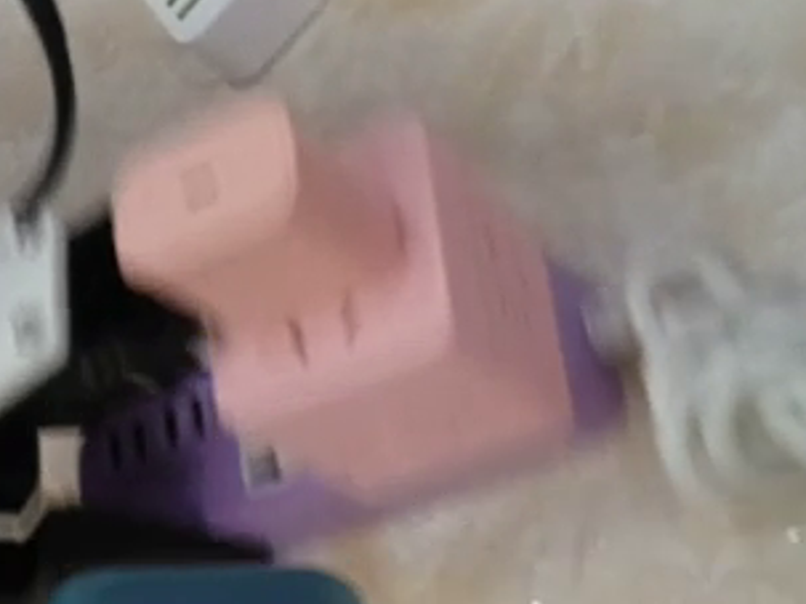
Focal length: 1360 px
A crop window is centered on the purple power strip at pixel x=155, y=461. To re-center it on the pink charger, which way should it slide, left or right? Right
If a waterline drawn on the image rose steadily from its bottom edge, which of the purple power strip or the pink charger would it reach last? The pink charger
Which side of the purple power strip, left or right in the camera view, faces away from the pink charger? Left
